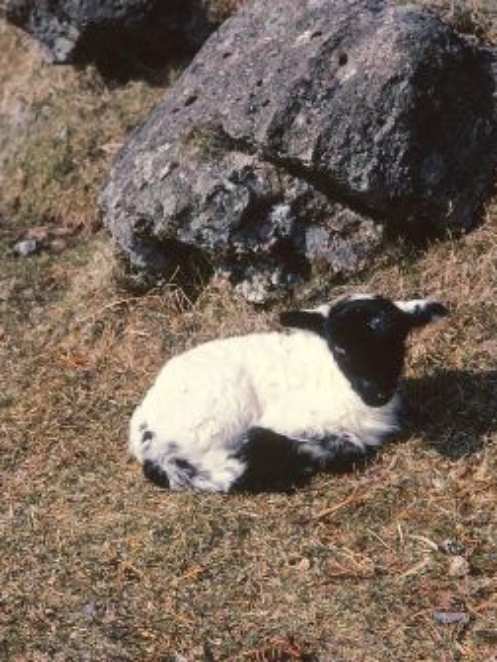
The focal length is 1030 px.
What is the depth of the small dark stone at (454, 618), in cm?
436.3
